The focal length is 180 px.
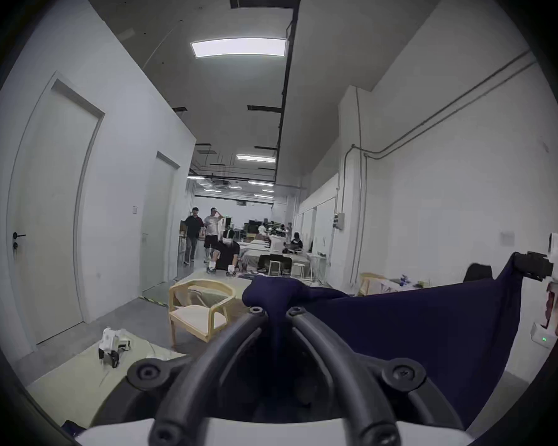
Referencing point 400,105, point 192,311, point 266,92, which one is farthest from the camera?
point 266,92

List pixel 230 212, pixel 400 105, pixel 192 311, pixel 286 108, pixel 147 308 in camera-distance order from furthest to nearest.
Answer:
pixel 230 212 → pixel 286 108 → pixel 400 105 → pixel 147 308 → pixel 192 311

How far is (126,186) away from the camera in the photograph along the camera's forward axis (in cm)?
171.5

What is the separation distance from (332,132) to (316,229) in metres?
3.846

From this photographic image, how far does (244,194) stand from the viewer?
7795 mm

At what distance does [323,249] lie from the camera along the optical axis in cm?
513.7

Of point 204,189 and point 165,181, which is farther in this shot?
point 204,189

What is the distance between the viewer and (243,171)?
844.9cm

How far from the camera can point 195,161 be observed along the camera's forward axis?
27.551ft

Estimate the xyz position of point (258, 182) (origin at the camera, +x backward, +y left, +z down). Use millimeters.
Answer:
(-7745, 892, -1809)

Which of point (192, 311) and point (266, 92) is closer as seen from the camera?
point (192, 311)

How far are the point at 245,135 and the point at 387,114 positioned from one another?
5897 millimetres

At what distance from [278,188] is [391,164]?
541.6 centimetres

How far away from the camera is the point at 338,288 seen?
362.3cm

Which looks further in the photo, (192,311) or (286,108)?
(286,108)

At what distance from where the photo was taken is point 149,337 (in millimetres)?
1303

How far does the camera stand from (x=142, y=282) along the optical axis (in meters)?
2.224

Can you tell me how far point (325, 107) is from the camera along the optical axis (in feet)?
16.124

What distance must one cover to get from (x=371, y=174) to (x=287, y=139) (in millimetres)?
4760

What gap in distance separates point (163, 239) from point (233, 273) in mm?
1496

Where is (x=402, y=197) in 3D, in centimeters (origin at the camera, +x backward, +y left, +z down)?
(-275.3, -225.0, -47.4)

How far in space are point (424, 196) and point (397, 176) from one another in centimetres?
92.0

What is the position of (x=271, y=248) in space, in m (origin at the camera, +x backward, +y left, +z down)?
(-5.054, 0.201, 0.716)
